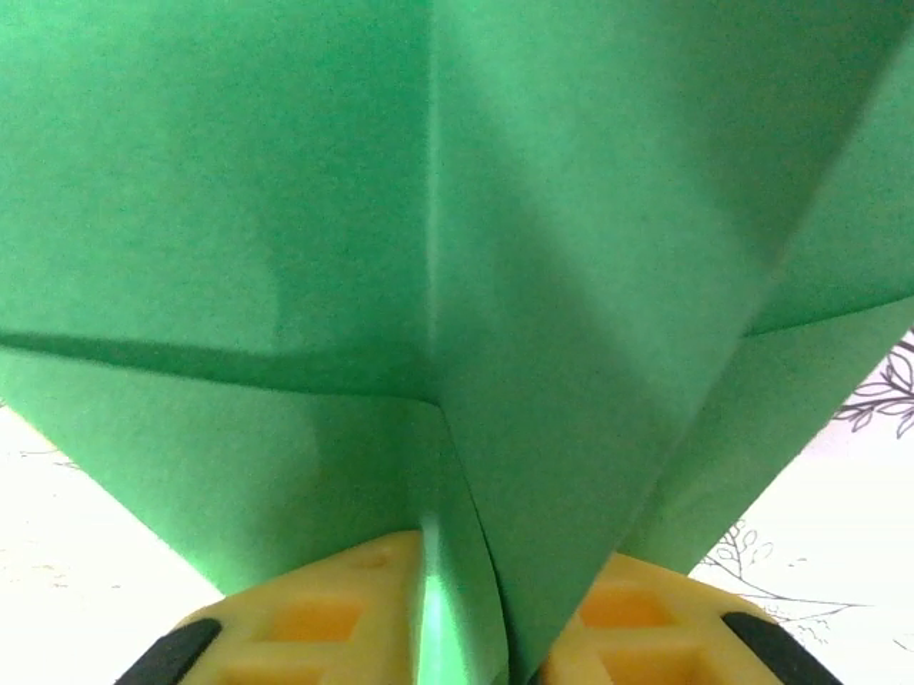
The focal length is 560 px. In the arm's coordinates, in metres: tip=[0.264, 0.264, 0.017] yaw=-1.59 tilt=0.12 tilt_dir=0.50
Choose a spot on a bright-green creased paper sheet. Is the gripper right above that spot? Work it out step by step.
Bright-green creased paper sheet: at (516, 278)
Spot straight below the gripper: (468, 554)
Offset right in the picture ~ 0.007 m
Offset up in the picture ~ 0.047 m
Picture right, in the arm's axes = (cos(yaw), sin(yaw)) = (cos(-1.59), sin(-1.59)) = (-0.019, -1.000)
Picture up, in the arm's axes = (-sin(yaw), cos(yaw)) = (1.000, -0.019)
Move = offset right * picture right + offset up * picture up = 0.007 * (-0.019, -1.000) + 0.047 * (1.000, -0.019) = (0.047, -0.008) m
Goal = tip + move = (0.264, 0.264) + (0.047, -0.008) = (0.311, 0.256) m
Distance to move = sqrt(0.047**2 + (-0.008)**2) = 0.048 m
Lined up (within 0.02 m)? 0.048 >= 0.02, so no
